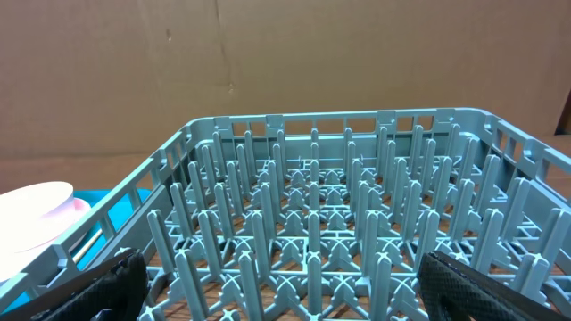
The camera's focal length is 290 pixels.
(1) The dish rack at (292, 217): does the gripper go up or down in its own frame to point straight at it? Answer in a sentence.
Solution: In the gripper's own frame, pointing straight at the dish rack at (292, 217) requires the gripper to move down.
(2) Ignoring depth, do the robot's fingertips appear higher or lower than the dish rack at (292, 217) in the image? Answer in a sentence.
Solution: The robot's fingertips are lower in the image.
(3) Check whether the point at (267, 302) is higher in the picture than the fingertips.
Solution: No.
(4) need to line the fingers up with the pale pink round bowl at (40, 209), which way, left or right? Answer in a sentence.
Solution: Relative to the gripper, the pale pink round bowl at (40, 209) is on the left.
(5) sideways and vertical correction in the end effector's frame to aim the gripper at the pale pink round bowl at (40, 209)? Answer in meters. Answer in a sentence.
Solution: To line the gripper up with the pale pink round bowl at (40, 209) in its own frame, it should move 0.335 meters left and 0.155 meters down.
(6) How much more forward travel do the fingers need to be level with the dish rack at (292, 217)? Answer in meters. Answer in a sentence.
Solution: The approach-axis offset between the TCP and the dish rack at (292, 217) is 0.224 meters.
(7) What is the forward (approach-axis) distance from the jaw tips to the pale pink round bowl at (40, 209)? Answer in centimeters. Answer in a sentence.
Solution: The remaining forward travel before the fingers are even with the pale pink round bowl at (40, 209) is 25.5 centimeters.
